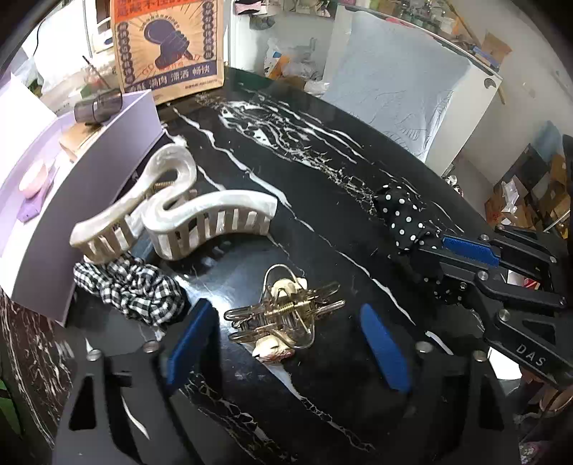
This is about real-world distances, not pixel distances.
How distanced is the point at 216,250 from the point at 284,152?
0.371ft

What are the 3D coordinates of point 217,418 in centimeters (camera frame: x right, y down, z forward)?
(-3.8, 9.8, 8.9)

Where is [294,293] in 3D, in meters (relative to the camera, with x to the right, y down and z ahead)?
(0.004, 0.024, 0.100)

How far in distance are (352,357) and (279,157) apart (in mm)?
169

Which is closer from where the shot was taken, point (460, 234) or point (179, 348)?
point (179, 348)

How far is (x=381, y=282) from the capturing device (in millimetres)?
138

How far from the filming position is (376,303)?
131mm

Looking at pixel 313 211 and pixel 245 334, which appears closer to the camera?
pixel 245 334

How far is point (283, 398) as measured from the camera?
0.099 meters

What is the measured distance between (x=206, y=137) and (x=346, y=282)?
189 mm

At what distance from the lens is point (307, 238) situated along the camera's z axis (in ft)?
0.491

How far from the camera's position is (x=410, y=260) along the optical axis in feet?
0.391

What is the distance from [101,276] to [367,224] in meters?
0.189

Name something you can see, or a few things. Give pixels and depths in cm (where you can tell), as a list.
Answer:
- dark clear cup (99, 106)
- small gold clip (283, 315): 9.6 cm
- checked scrunchie (129, 290): 9.8 cm

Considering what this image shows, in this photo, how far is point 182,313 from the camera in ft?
0.379

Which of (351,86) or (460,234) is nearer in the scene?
(460,234)

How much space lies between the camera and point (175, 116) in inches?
8.63

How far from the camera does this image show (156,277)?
0.339 feet
